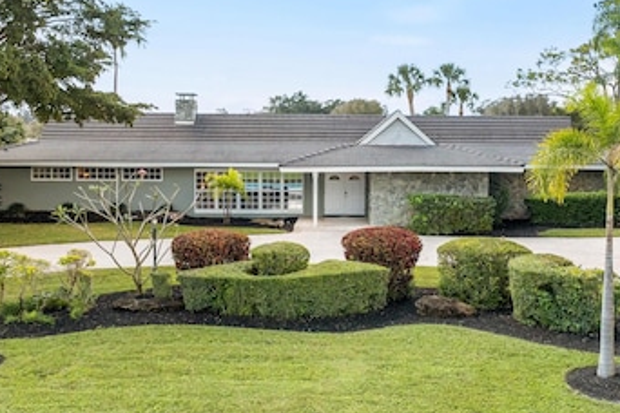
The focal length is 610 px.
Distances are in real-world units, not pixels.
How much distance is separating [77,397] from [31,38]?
46.4 ft

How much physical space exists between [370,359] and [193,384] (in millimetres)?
2228

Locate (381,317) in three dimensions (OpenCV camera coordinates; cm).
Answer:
(120, 183, 997)

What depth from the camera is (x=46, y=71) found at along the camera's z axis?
57.4 feet

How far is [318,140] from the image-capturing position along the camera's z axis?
1137 inches

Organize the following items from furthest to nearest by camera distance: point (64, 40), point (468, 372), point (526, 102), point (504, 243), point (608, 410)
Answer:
point (526, 102) → point (64, 40) → point (504, 243) → point (468, 372) → point (608, 410)

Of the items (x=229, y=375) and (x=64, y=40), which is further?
(x=64, y=40)

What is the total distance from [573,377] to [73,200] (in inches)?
918

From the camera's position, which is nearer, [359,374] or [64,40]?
[359,374]

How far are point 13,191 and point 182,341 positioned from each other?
68.6ft

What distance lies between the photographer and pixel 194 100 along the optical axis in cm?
2951

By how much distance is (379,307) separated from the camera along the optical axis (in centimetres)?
1037

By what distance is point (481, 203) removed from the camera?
798 inches

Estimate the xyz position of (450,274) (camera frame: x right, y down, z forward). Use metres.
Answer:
(2.48, 1.19, 10.48)

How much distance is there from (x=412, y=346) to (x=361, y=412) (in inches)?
85.8

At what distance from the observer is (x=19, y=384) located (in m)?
7.68

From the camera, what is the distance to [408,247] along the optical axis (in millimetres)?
10951

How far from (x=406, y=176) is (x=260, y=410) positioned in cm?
1576

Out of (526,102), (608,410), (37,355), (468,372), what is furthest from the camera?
(526,102)

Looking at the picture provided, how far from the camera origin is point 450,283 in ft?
34.4

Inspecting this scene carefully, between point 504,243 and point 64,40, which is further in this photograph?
point 64,40

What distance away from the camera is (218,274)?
34.2ft

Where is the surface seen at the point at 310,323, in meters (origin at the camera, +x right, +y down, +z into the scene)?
(0.05, 1.86, 9.76)
